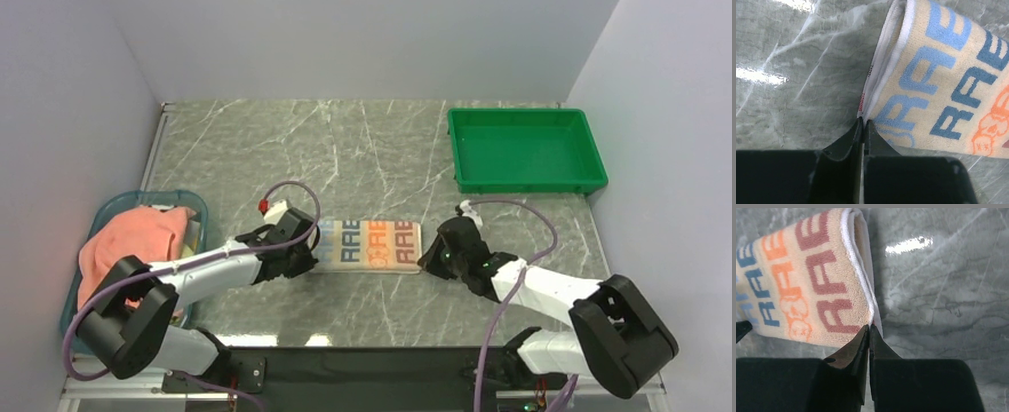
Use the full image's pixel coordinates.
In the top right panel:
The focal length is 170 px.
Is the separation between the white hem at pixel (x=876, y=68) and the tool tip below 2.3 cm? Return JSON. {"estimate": false}
